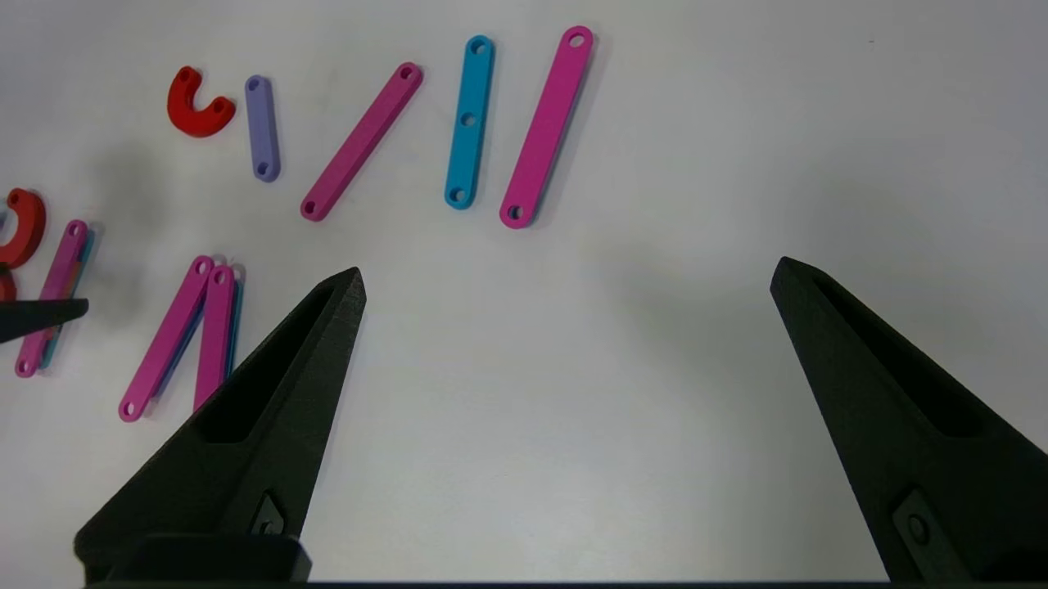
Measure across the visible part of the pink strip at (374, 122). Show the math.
True size ≈ 12.8 cm
Edges: (306, 218), (416, 65)
Size in pixels = √((416 - 306)² + (218 - 65)²) = 188 px
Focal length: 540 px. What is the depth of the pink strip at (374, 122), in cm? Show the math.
Distance = focal length × true size / size in pixels = 540 × 12.8 / 188 = 36.8 cm
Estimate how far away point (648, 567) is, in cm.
27.0
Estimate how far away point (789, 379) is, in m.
0.268
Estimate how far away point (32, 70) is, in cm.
49.3
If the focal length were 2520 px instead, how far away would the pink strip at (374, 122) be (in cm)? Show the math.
Distance = focal length × true size / size in pixels = 2520 × 12.8 / 188 = 171.6 cm
